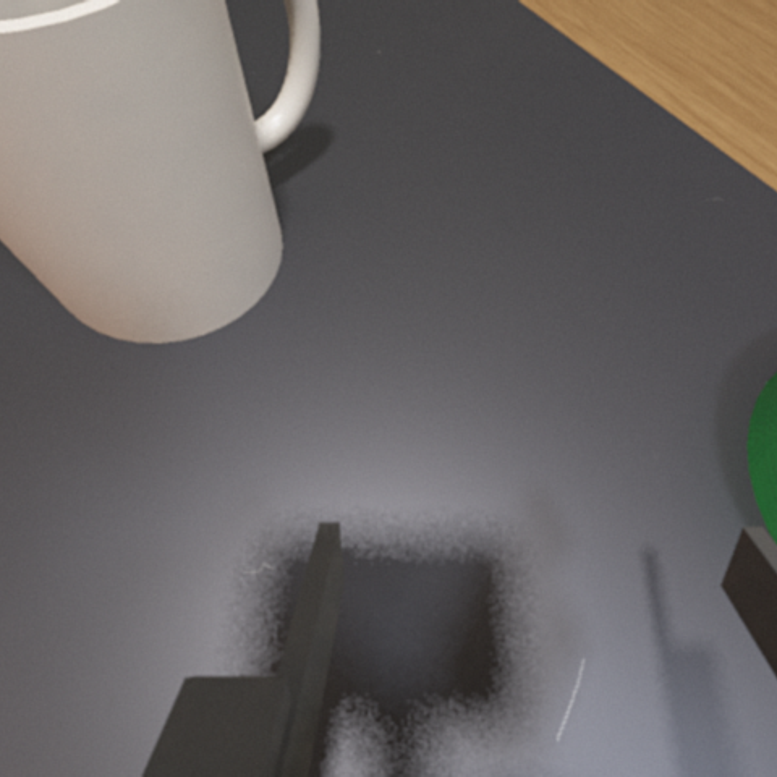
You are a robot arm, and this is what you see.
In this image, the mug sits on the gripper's left.
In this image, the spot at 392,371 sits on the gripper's left.
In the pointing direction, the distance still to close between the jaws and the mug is 40mm.
